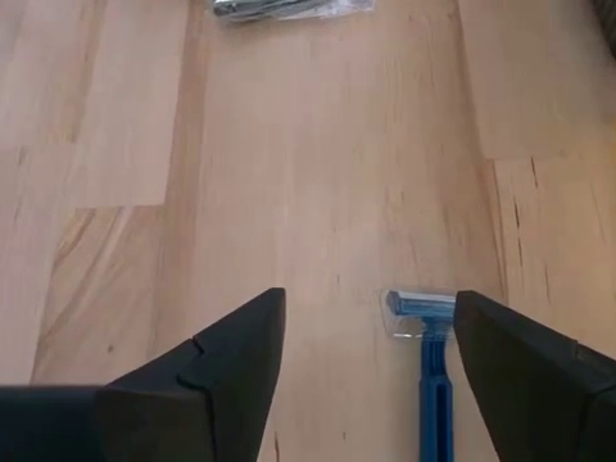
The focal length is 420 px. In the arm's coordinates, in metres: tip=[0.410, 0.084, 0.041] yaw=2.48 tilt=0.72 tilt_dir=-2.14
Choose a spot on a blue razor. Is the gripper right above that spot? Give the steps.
Blue razor: at (426, 353)
Where the gripper would land: (379, 329)
Error right in the picture ≈ 0.017 m
Error up in the picture ≈ -0.009 m
Picture right, in the arm's axes = (cos(yaw), sin(yaw)) = (cos(2.48), sin(2.48)) = (-0.789, 0.614)
Picture up, in the arm's axes = (-sin(yaw), cos(yaw)) = (-0.614, -0.789)
Move = error right * picture right + error up * picture up = 0.017 * (-0.789, 0.614) + (-0.009) * (-0.614, -0.789) = (-0.008, 0.018) m
Target = tip + move = (0.410, 0.084) + (-0.008, 0.018) = (0.402, 0.102) m
Length of the move = sqrt((-0.008)^2 + 0.018^2) = 0.01970 m
Lined up (within 0.02 m)? 0.01970 < 0.02, so yes
